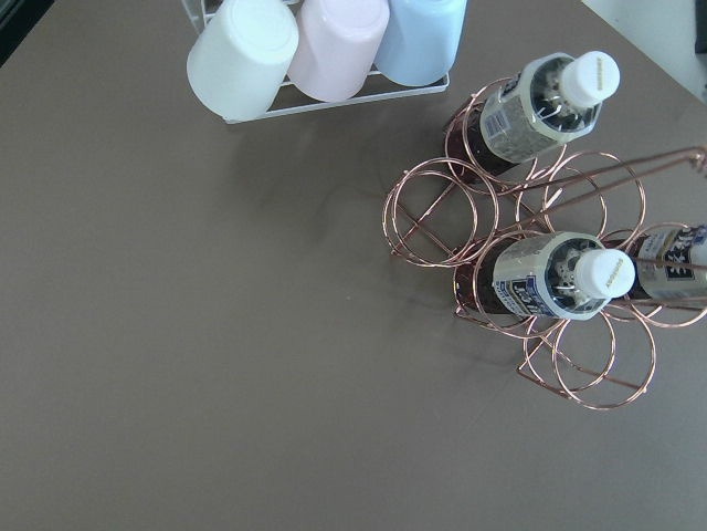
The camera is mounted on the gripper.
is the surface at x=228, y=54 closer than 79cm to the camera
Yes
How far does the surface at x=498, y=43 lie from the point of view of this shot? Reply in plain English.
The camera is separated from the surface at x=498, y=43 by 52.9cm.
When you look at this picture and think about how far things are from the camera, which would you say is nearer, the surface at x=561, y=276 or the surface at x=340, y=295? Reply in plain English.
Of the surface at x=561, y=276 and the surface at x=340, y=295, nearest the camera position is the surface at x=561, y=276.
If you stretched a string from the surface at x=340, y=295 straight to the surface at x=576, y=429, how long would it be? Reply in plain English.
The real-world distance between the surface at x=340, y=295 and the surface at x=576, y=429 is approximately 28.3cm.
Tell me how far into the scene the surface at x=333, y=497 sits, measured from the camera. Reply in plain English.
The surface at x=333, y=497 lies at roughly 51.8cm from the camera.
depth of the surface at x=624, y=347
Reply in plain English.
Seen from the camera, the surface at x=624, y=347 lies at a depth of 53.9cm.
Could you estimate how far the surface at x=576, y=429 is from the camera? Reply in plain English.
From where the picture was taken, the surface at x=576, y=429 is about 53.5cm away.
